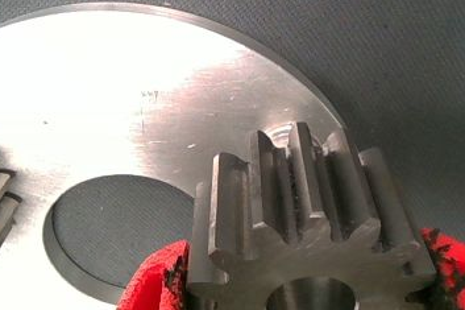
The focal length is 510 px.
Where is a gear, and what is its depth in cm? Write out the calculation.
Position in the image: (310, 264)
Endpoints: (192, 239), (431, 261)
Size in pixels = sqrt((431 - 192)**2 + (261 - 239)**2) = 240 px
True size ~ 3.9 cm
Distance = focal length * true size / size in pixels = 510 * 3.9 / 240 = 8.3 cm
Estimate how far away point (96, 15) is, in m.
0.114
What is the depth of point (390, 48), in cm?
12.5
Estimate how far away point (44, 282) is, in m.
0.151
